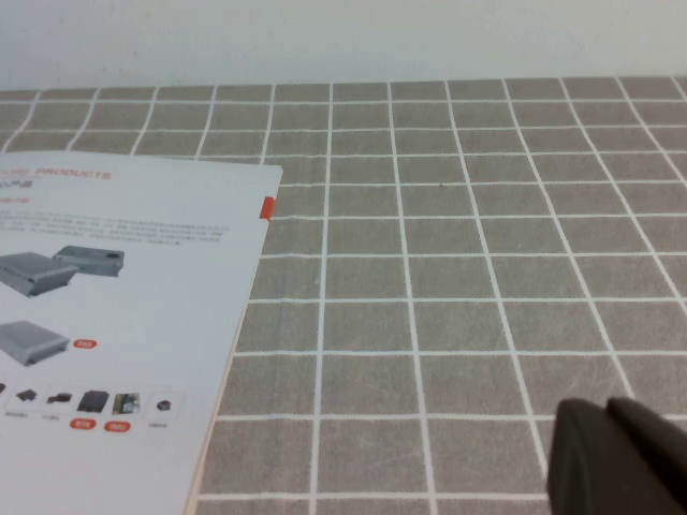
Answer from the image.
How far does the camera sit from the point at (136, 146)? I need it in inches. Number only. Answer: 19.8
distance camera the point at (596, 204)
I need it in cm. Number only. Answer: 44.2
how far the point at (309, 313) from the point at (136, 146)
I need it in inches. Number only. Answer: 9.1
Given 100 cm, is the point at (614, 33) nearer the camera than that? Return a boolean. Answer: true
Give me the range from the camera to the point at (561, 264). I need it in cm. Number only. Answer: 39.4
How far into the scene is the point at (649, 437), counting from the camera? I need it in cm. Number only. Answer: 9.9
